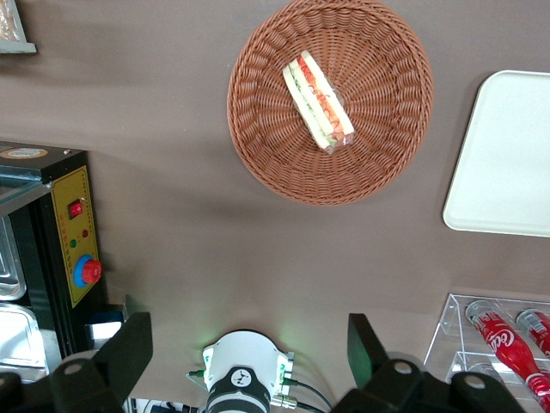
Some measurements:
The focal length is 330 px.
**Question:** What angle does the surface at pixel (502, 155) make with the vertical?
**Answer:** Around 89 degrees.

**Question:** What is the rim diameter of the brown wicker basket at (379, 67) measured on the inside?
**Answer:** Around 0.27 m.

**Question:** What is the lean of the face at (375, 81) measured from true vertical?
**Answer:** Around 85 degrees.

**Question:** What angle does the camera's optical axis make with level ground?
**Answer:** Around 67 degrees.

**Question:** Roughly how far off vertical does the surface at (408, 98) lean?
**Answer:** Around 28 degrees.

